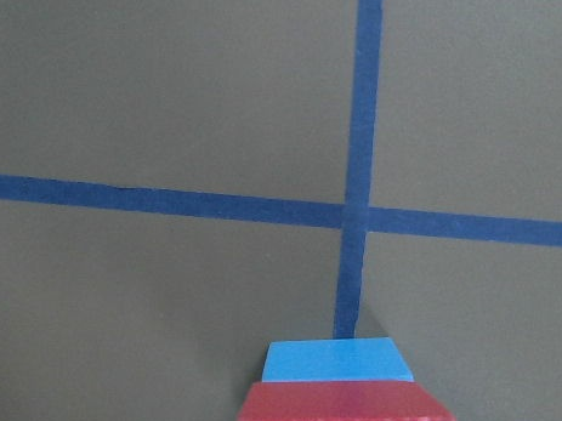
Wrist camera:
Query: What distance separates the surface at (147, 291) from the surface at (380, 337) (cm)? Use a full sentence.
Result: The surface at (147, 291) and the surface at (380, 337) sit about 9.8 centimetres from each other.
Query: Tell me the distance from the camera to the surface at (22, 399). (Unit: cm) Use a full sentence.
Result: The camera sees the surface at (22, 399) at a depth of 23.7 centimetres.
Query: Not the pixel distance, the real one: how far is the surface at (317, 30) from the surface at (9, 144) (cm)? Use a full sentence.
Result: Between the surface at (317, 30) and the surface at (9, 144), the distance is 13.3 centimetres.
